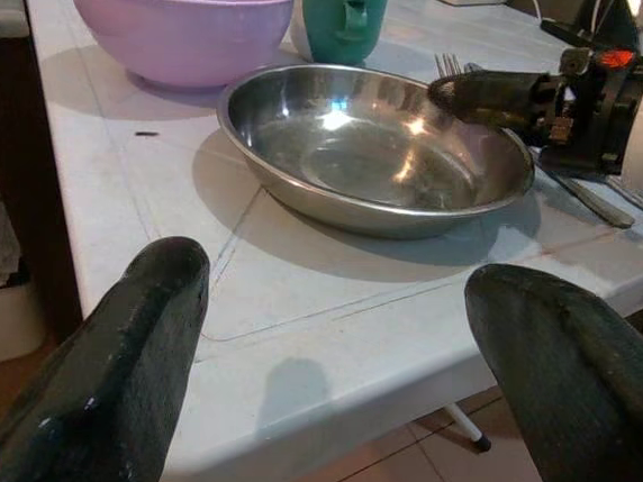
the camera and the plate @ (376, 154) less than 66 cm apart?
Yes.
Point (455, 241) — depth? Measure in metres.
~0.228 m.
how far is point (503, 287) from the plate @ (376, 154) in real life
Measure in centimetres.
~19.7 cm.
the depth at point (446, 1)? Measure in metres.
~0.763 m.
